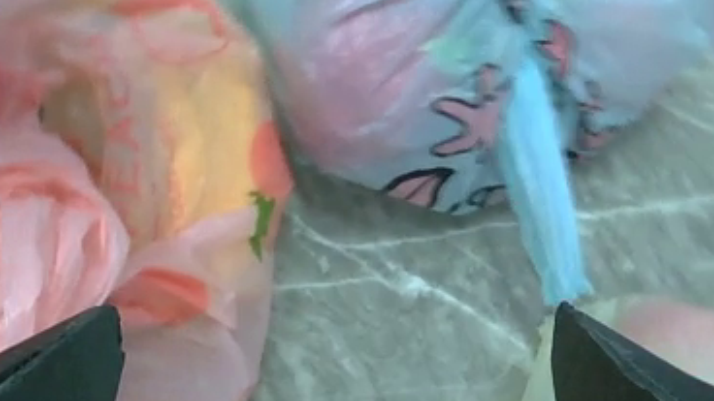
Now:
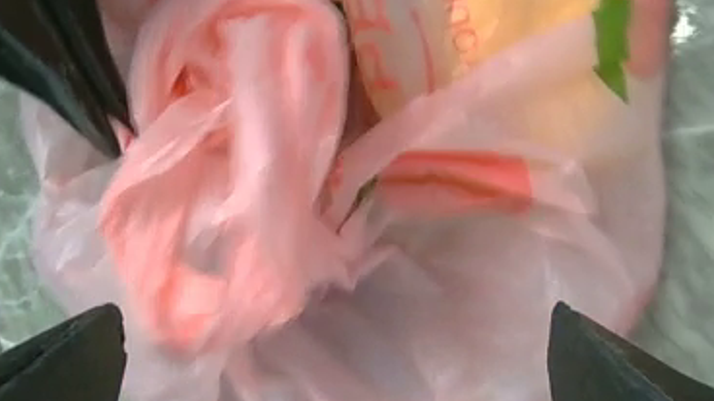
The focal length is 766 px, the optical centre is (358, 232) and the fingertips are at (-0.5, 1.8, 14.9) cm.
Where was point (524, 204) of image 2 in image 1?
[202, 318]
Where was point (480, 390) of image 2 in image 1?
out of view
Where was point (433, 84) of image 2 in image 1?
[157, 233]
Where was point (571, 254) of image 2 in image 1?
[215, 356]
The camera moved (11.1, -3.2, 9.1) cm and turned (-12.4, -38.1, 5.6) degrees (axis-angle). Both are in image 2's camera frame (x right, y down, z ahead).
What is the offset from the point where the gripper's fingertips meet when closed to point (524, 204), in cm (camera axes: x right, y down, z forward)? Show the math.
Same point in image 1: (202, 318)
Lens distortion: small
Without the rotation = (202, 318) rotated by (12.4, 38.1, -5.6) degrees = (744, 134)
Shift in x = 744 - 524 = 220 px
Pixels from centre = 744 - 358 = 386 px
Depth = (focal length × move right - pixels from centre × move ahead) / shift = (766 × 11.1 - 386 × 9.1) / 220 = (8502.6 - 3512.6) / 220 = 4990 / 220 = 22.7 cm
Right of the camera = (x - centre x) × depth / focal length = (524 - 358) × 22.7 / 766 = 4.9 cm
Down from the camera = (y - centre y) × depth / focal length = (204 - 232) × 22.7 / 766 = -0.8 cm
Offset = (right, down, depth) - fingertips = (4.9, -0.8, 22.7) - (-0.5, 1.8, 14.9) = (5.4, -2.6, 7.8) cm
Is that point where the fingertips would close? no
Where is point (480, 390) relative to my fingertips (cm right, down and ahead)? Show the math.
Same point in image 1: out of view, so can't triangulate
Depth by eye ≈ 24.5 cm
Right of the camera = (x - centre x) × depth / focal length = (480 - 358) × 24.5 / 766 = 3.9 cm
Down from the camera = (y - centre y) × depth / focal length = (390 - 232) × 24.5 / 766 = 5.1 cm
Offset = (right, down, depth) - fingertips = (3.9, 5.1, 24.5) - (-0.5, 1.8, 14.9) = (4.4, 3.3, 9.6) cm
Is that point where the fingertips would close? no
